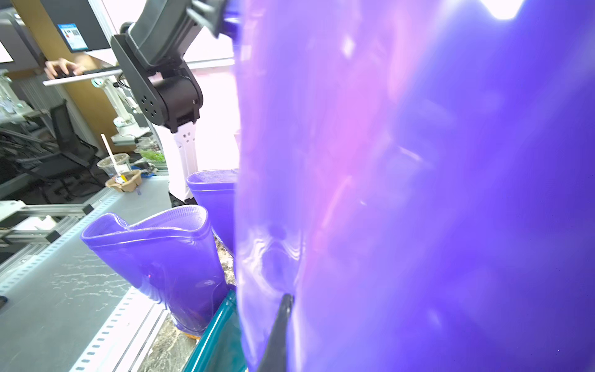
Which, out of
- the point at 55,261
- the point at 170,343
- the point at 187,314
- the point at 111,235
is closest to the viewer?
the point at 111,235

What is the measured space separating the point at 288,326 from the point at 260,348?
5.1 cm

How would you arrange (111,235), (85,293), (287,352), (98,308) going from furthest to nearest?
(85,293), (98,308), (111,235), (287,352)

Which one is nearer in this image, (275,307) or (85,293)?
(275,307)

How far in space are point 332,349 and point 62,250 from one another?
85.3 centimetres

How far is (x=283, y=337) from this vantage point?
0.068 metres

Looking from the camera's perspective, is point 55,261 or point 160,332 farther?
point 55,261

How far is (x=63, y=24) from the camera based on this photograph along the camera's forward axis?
2.249 ft

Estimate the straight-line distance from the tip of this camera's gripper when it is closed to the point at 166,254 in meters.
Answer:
0.236

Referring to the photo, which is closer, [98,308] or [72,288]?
[98,308]

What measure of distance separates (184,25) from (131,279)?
31.2cm

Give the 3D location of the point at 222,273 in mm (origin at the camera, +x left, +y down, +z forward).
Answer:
(111, 125, 321)

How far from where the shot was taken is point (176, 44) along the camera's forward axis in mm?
275

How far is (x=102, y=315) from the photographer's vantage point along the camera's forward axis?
45.2cm

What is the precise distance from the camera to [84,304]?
0.477m

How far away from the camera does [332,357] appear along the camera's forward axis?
0.136 m

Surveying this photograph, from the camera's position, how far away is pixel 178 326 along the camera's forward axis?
37.6cm

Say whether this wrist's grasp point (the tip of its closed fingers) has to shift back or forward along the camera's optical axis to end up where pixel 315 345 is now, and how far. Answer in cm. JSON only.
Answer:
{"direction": "back", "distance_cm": 3.0}

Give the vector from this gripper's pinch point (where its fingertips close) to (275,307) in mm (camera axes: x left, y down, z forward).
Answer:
(13, 19, 34)

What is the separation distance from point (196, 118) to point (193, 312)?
1.003ft

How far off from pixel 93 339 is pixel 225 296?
1.076 feet

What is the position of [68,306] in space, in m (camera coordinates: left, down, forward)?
(0.520, 0.256, 0.477)

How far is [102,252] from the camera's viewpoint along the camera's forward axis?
25.7 cm

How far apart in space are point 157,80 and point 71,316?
1.713 ft

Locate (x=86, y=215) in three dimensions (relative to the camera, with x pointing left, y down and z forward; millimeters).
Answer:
(728, 95, 725)

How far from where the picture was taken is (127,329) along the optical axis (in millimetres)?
421

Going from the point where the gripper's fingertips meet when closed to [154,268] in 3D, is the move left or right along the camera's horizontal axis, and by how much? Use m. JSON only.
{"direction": "left", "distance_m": 0.183}
